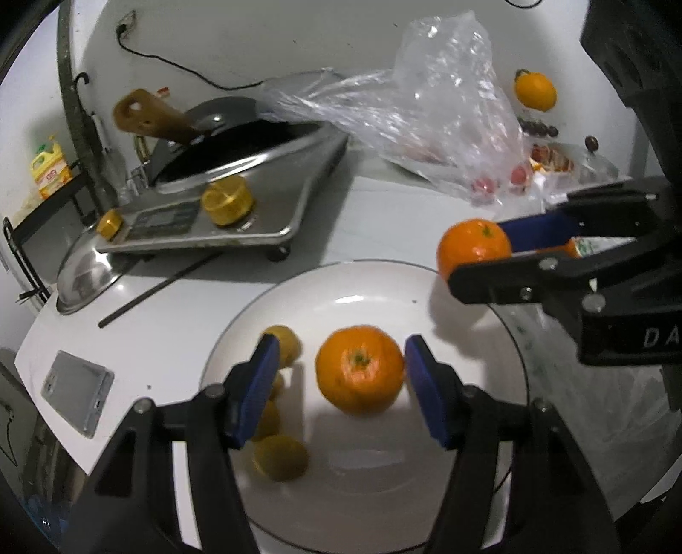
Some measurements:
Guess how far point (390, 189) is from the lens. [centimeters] 34.7 cm.
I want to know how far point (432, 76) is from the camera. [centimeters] 21.8 cm.
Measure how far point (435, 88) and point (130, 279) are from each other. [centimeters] 46.7 cm.
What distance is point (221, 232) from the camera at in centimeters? 18.8 cm.
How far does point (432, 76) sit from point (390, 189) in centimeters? 16.9 cm.
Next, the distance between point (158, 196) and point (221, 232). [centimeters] 17.0 cm.
